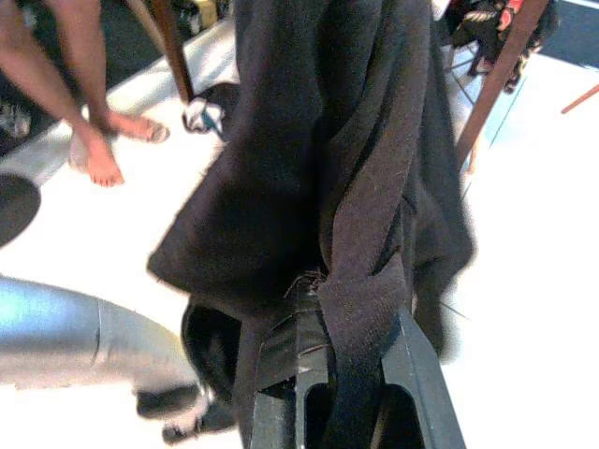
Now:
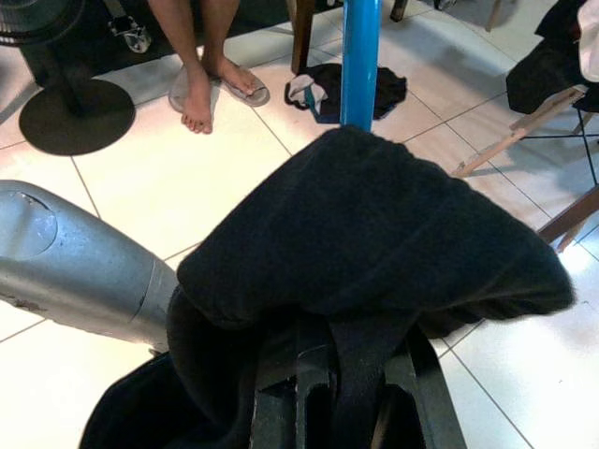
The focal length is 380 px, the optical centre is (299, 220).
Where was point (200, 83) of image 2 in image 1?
[97, 141]
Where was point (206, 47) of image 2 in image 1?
[89, 106]
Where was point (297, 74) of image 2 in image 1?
[188, 104]
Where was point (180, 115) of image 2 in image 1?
[87, 177]
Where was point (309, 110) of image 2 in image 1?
[212, 132]
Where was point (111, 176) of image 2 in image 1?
[37, 258]
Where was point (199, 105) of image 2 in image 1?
[103, 161]
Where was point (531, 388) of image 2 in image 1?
[485, 292]
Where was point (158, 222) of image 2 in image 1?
[102, 283]
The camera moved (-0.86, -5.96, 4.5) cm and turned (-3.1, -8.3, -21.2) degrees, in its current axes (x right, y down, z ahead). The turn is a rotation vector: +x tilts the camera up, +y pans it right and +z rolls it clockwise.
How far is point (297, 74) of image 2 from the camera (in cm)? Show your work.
In image 1: (188, 104)
Lens distortion: small
Corrected for the turn = (188, 104) rotated by (3.1, 8.3, 21.2) degrees = (295, 62)
Disparity in y = 62 − 74 = -12 px
Pixels from centre = 62 − 220 = -158 px
Depth = (focal length × move down − pixels from centre × move ahead) / disparity = (380 × (-5.96) − (-158) × 4.5) / (-12) = (-2264.8 − (-711)) / (-12) = -1553.8 / (-12) = 129.5 cm
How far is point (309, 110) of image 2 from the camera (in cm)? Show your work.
In image 1: (212, 132)
Lens distortion: small
Corrected for the turn = (212, 132) rotated by (3.1, 8.3, 21.2) degrees = (307, 96)
Disparity in y = 96 − 110 = -14 px
Pixels from centre = 96 − 220 = -124 px
Depth = (focal length × move down − pixels from centre × move ahead) / disparity = (380 × (-5.96) − (-124) × 4.5) / (-14) = (-2264.8 − (-558)) / (-14) = -1706.8 / (-14) = 121.9 cm
